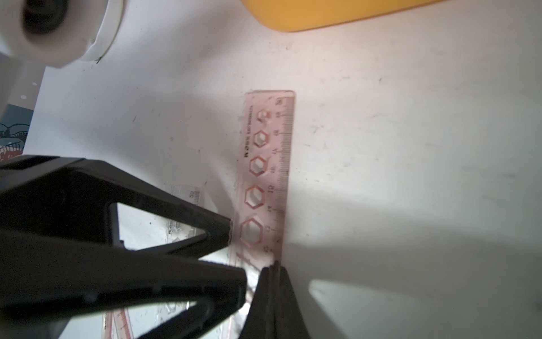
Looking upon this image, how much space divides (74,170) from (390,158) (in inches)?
5.51

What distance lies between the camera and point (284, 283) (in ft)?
0.26

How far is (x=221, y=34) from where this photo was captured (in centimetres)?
13.3

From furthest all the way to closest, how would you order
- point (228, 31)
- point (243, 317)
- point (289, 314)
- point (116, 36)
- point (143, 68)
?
point (116, 36) → point (143, 68) → point (228, 31) → point (243, 317) → point (289, 314)

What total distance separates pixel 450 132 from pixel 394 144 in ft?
0.06

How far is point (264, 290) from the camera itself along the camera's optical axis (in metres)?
0.07

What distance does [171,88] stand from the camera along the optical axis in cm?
15.2

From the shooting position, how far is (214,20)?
0.14 meters

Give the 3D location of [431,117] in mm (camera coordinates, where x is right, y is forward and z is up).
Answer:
(63, 75, 19)

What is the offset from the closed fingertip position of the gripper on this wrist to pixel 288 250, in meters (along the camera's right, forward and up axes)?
(0.009, 0.003, 0.011)

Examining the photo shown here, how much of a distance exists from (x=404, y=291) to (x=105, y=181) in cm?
13.7

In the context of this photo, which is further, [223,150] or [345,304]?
[223,150]

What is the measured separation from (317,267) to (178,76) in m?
0.16

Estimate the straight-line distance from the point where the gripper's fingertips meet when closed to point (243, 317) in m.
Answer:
0.03

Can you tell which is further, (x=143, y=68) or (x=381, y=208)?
(x=143, y=68)

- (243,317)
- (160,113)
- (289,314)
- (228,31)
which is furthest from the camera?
(160,113)

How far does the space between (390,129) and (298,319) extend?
76 mm

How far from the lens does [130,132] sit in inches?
6.77

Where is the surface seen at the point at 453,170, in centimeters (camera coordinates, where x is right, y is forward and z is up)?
(6.8, 7.0, -0.1)

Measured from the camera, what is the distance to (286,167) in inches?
4.04

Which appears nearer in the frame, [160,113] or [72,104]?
[160,113]

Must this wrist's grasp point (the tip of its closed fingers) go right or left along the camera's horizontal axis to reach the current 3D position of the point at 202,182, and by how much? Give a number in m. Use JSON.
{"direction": "left", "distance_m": 0.046}

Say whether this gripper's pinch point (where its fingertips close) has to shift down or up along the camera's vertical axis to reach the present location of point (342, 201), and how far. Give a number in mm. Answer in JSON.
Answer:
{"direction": "up", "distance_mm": 36}

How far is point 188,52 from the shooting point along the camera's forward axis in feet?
0.48

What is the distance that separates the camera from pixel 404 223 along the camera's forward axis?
7.6 cm

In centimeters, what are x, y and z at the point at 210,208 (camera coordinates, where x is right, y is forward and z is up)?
(-3.9, 12.3, -2.4)
